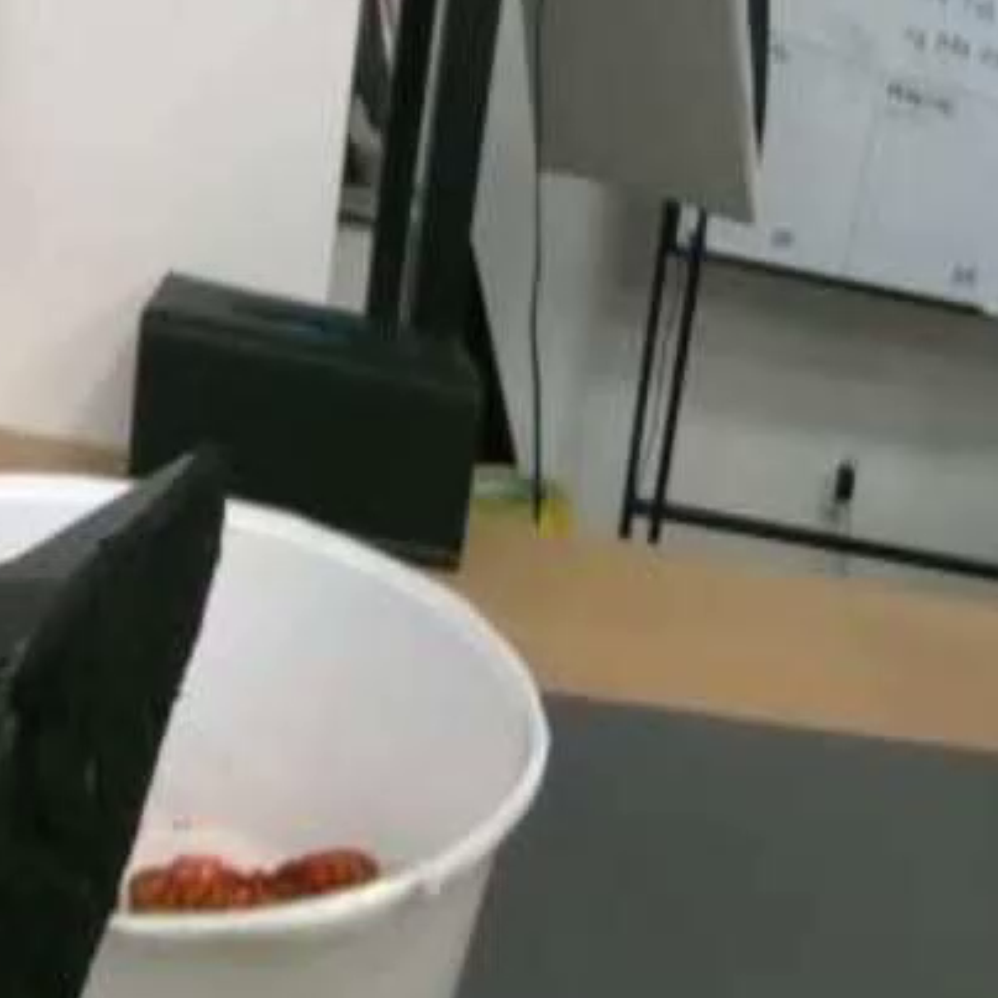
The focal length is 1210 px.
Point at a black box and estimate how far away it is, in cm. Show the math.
Location: (344, 423)
Edge pixels: (135, 363), (472, 463)
Apparent size = sqrt((472 - 135)**2 + (463 - 363)**2) = 352 px
Physical size ~ 20.0 cm
Distance from the camera = focal length * physical size / apparent size = 1210 * 20.0 / 352 = 68.8 cm
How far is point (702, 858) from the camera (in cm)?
52.0
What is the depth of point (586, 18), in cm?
197.4
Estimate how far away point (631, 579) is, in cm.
83.1
